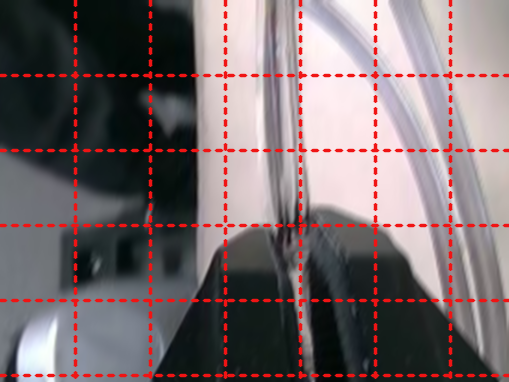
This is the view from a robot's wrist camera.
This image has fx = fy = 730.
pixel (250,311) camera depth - 7 cm
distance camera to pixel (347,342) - 7 cm
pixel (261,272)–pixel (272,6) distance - 5 cm
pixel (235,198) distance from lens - 21 cm
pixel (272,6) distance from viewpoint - 11 cm
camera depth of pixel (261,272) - 8 cm
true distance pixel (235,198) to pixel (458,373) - 14 cm
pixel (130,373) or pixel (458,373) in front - Pixel (458,373)
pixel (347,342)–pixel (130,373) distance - 34 cm
